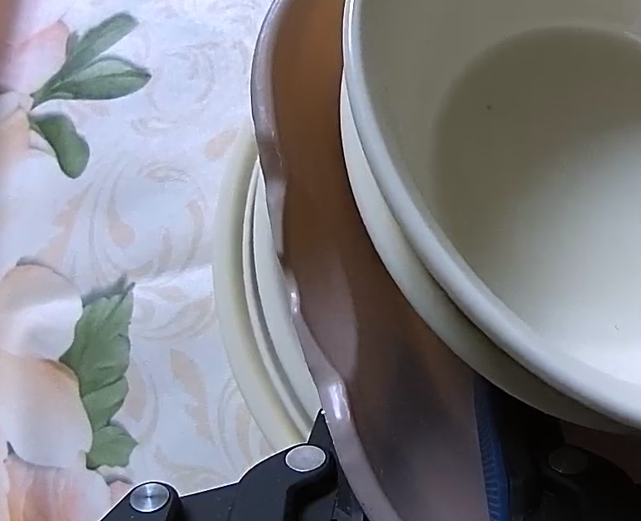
Depth-wise, the spot at column 524, row 231 or the spot at column 291, row 400: which comes first? -> The spot at column 524, row 231.
Depth-wise, the spot at column 284, row 407 or the spot at column 639, row 112: which comes first? -> The spot at column 639, row 112.
Depth-wise, the spot at column 553, row 90 or the spot at column 48, row 319: which comes first? -> The spot at column 553, row 90.
